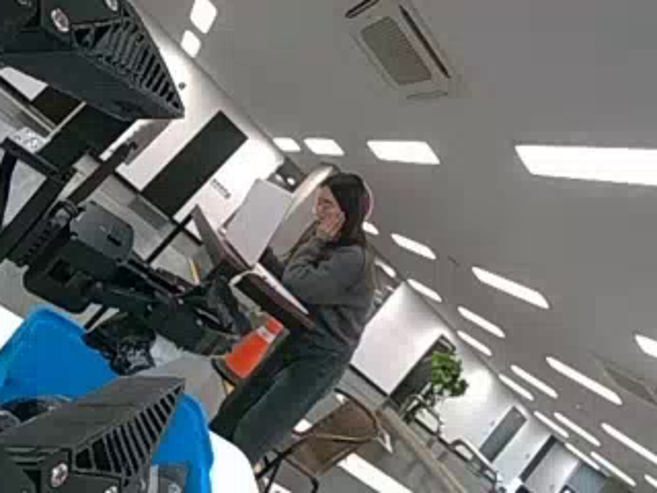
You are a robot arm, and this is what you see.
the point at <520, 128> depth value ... 113.6in
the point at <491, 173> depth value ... 140.0in
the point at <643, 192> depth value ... 100.6in
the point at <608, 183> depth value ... 107.3in
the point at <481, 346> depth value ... 272.0in
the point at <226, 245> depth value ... 56.2in
